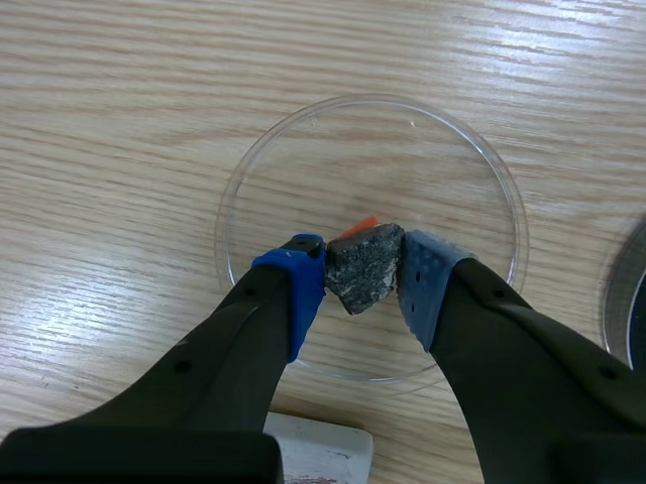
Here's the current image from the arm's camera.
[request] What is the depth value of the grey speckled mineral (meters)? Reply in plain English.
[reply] Somewhere near 0.131 meters.
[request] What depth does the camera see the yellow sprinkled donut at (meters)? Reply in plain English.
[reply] The camera can't see the yellow sprinkled donut from here.
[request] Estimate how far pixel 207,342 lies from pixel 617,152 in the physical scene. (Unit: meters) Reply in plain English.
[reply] Roughly 0.121 meters in a straight line.
